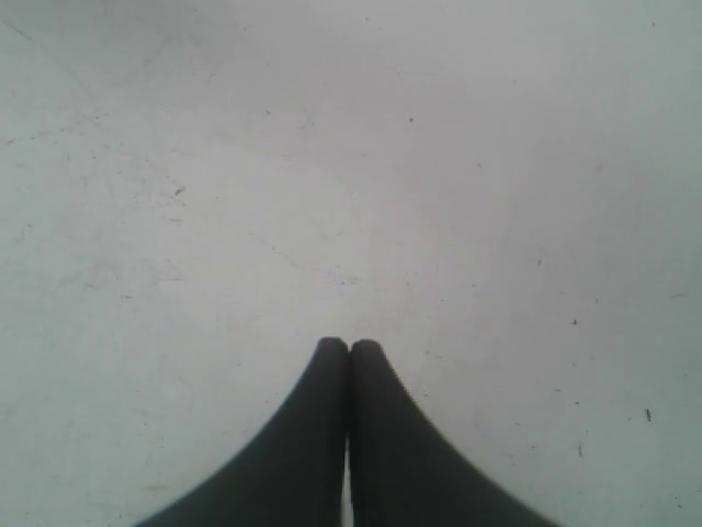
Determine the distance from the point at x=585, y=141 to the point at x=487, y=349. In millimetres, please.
106 mm.
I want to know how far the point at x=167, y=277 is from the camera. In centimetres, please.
19.6 cm.
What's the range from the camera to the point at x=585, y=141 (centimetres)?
24.5 cm.
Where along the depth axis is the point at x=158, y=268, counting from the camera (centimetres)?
19.6 cm.
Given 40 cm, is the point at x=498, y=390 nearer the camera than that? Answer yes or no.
Yes.
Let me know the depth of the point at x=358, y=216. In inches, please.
8.5 in.
